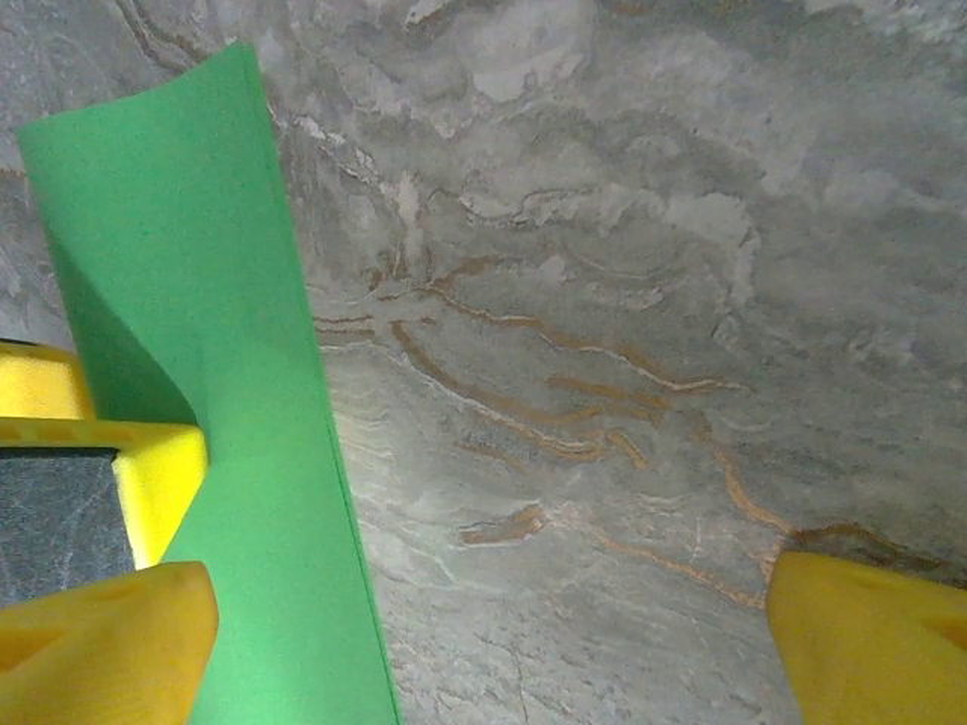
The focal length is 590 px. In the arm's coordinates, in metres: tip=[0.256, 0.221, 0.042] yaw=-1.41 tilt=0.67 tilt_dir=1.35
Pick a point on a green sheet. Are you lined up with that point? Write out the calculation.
Green sheet: pixel (159, 189)
Where the gripper would land if lowered vertically: (574, 520)
Gap right in the image ≈ -0.131 m
Gap up in the image ≈ 0.070 m
Image right, in the arm's axes = (cos(yaw), sin(yaw)) = (cos(-1.41), sin(-1.41)) = (0.160, -0.987)
Image up, in the arm's axes = (-sin(yaw), cos(yaw)) = (0.987, 0.160)
Move = gap right × image right + gap up × image up = -0.131 × (0.160, -0.987) + 0.070 × (0.987, 0.160) = (0.048, 0.140) m
Goal = tip + move = (0.256, 0.221) + (0.048, 0.140) = (0.304, 0.361) m
Length of the move = √(0.048² + 0.140²) = 0.148 m
Lined up (within 0.02 m)? 0.148 ≥ 0.02, so no
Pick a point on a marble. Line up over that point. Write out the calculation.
Marble: pixel (636, 256)
Where the gripper would land if lowered vertically: (574, 520)
Gap right in the image ≈ 0.012 m
Gap up in the image ≈ 0.051 m
Image right, in the arm's axes = (cos(yaw), sin(yaw)) = (cos(-1.41), sin(-1.41)) = (0.160, -0.987)
Image up, in the arm's axes = (-sin(yaw), cos(yaw)) = (0.987, 0.160)
Move = gap right × image right + gap up × image up = 0.012 × (0.160, -0.987) + 0.051 × (0.987, 0.160) = (0.052, -0.004) m
Goal = tip + move = (0.256, 0.221) + (0.052, -0.004) = (0.308, 0.217) m
Length of the move = √(0.052² + (-0.004)²) = 0.052 m
Lined up already (within 0.02 m)? 0.052 ≥ 0.02, so no
